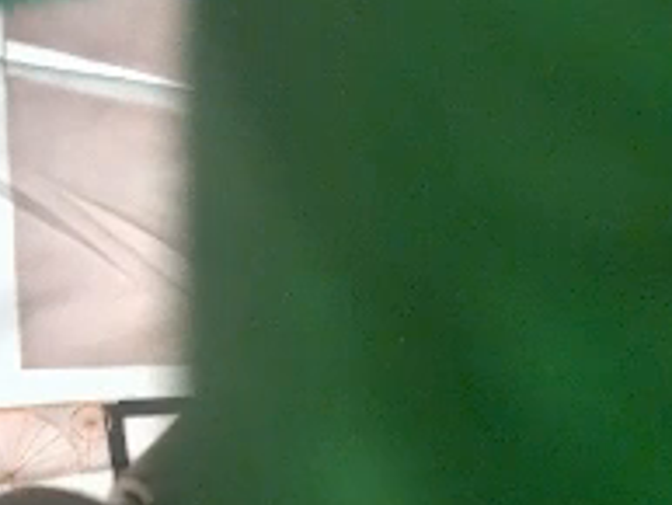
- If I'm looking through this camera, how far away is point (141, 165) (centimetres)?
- About 49.5 cm
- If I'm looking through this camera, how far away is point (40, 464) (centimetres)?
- About 44.0 cm
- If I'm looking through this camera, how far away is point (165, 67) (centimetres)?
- About 51.1 cm
